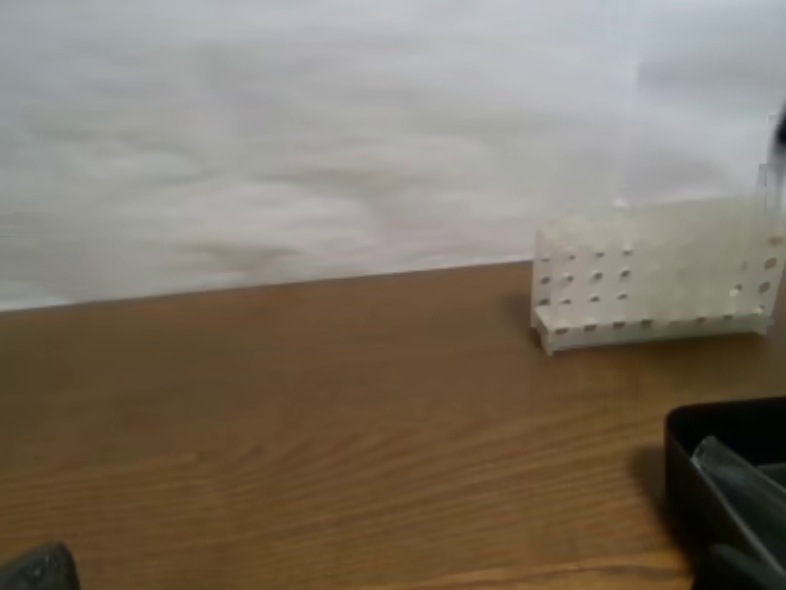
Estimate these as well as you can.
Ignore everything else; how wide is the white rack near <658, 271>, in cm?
10.1 cm.
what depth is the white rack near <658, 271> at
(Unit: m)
0.463 m.
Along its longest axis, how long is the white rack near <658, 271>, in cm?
18.6 cm.
